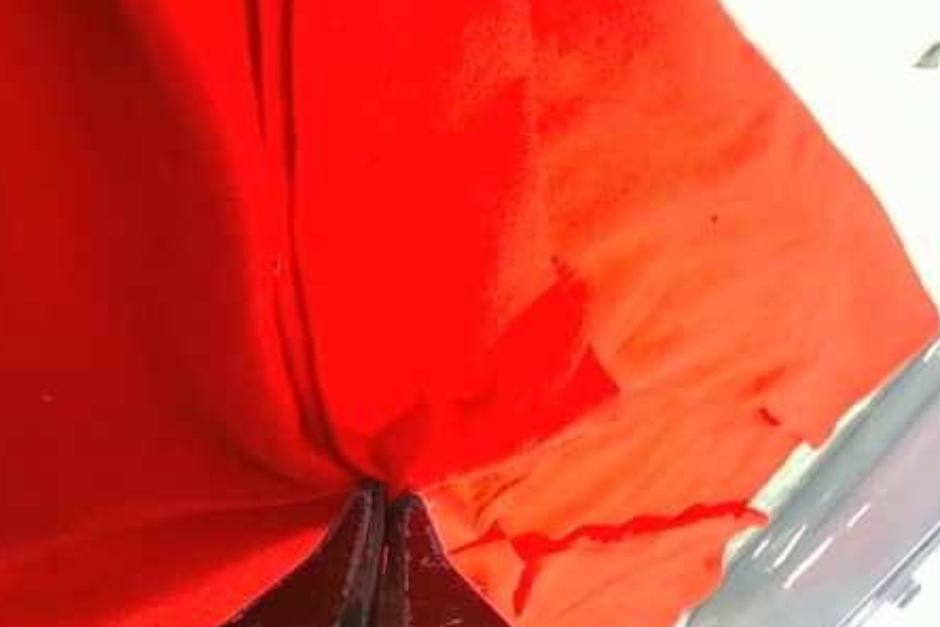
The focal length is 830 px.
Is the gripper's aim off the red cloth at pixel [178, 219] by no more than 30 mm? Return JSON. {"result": false}
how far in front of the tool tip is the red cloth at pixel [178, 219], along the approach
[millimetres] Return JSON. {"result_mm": 11}
